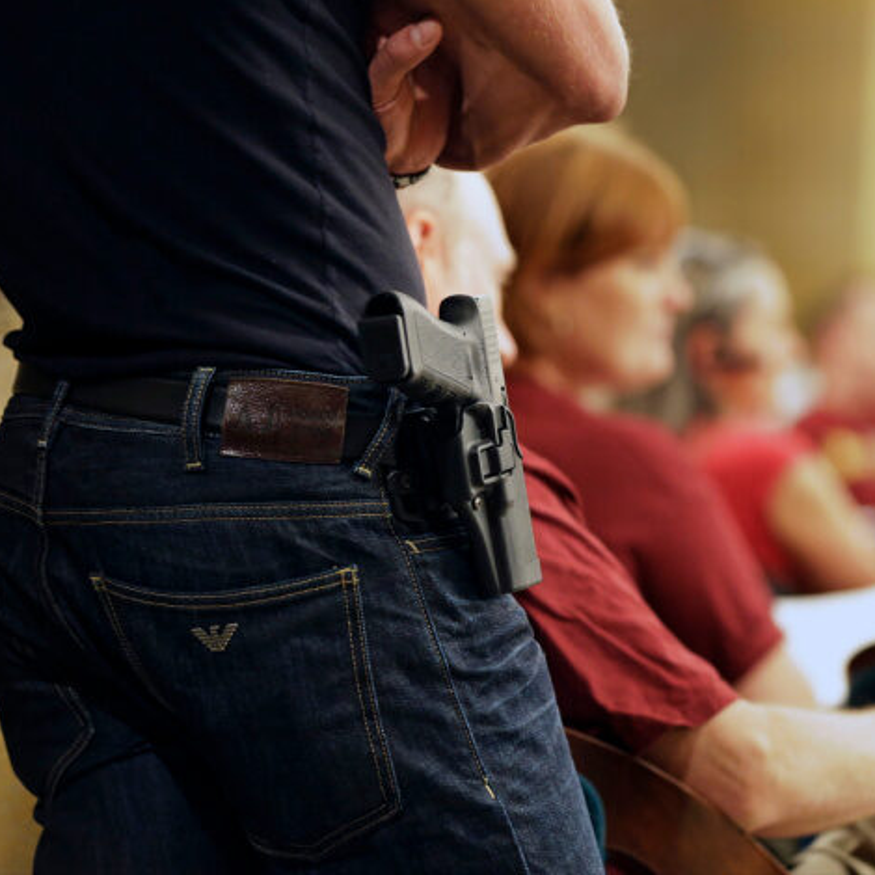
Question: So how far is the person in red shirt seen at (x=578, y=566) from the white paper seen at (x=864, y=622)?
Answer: 81 centimetres

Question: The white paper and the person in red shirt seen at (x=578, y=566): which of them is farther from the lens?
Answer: the white paper

